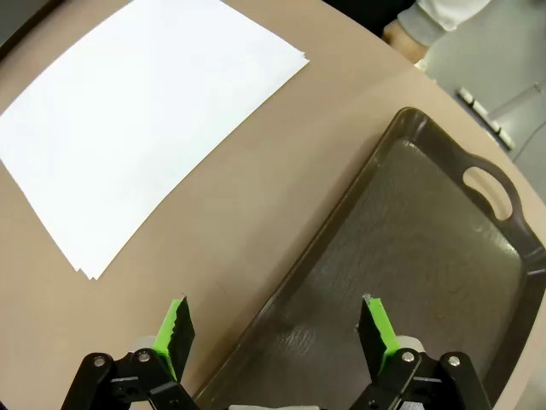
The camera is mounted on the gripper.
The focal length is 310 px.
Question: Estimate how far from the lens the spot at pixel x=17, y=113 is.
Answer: Approx. 9.4 inches

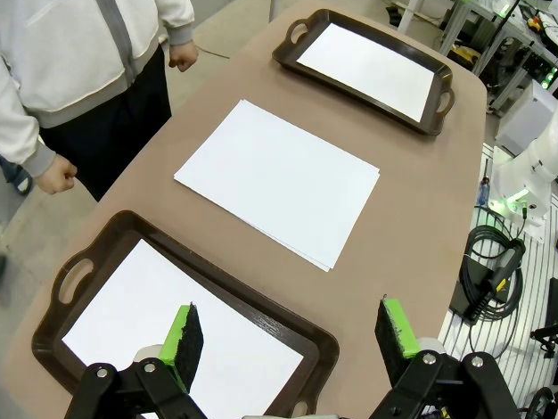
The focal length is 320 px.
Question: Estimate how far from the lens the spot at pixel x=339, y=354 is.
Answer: Approx. 15.9 inches

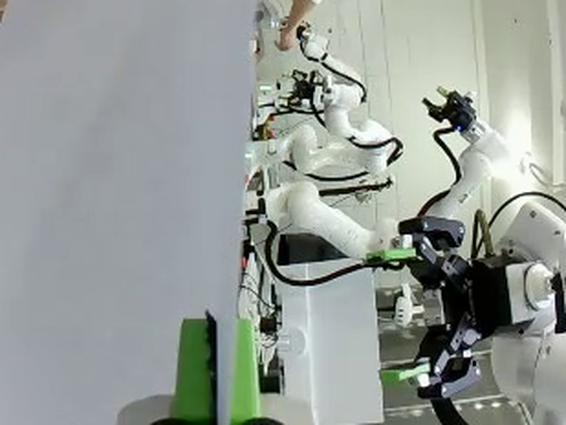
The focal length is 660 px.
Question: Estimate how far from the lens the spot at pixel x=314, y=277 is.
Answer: Approx. 98.3 inches

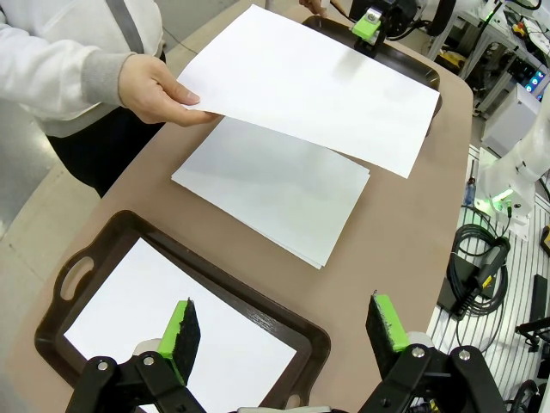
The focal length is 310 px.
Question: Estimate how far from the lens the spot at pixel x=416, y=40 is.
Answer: Approx. 91.0 inches

